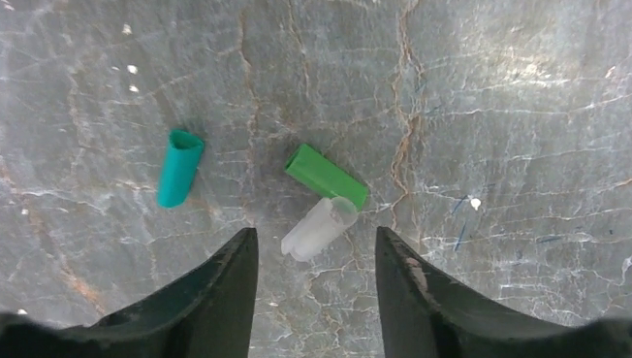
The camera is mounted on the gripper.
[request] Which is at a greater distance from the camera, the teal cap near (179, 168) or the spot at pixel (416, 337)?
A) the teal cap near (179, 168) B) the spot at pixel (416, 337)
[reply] A
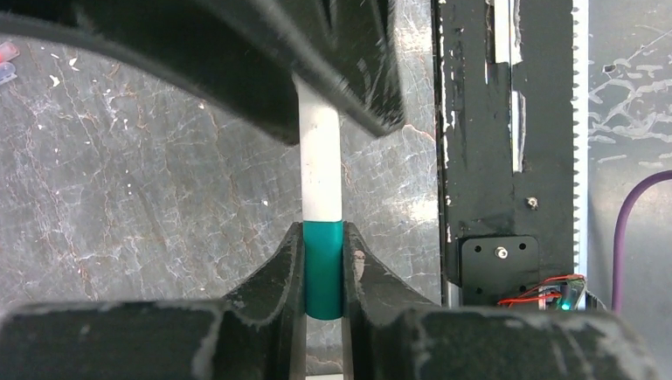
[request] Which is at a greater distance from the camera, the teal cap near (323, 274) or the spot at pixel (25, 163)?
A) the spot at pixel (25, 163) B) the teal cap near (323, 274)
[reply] A
